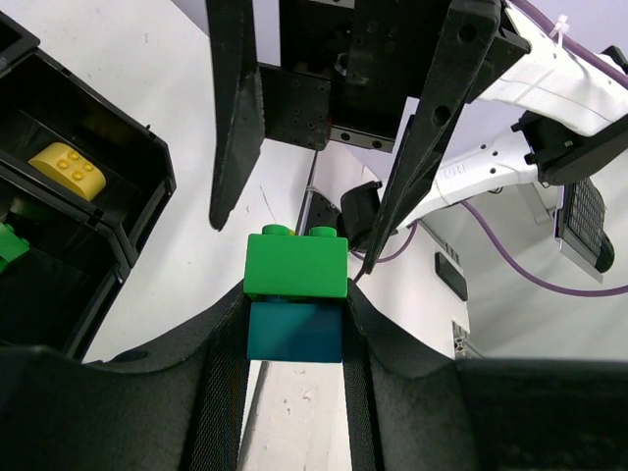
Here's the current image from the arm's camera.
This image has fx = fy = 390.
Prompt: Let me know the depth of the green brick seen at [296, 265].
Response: 4.4 inches from the camera.

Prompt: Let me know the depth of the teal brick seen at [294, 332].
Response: 4.5 inches from the camera.

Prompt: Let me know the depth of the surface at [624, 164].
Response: 34.1 inches from the camera.

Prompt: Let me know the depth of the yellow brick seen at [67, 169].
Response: 14.3 inches from the camera.

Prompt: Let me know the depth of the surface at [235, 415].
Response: 4.2 inches from the camera.

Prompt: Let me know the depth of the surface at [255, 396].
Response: 17.6 inches from the camera.

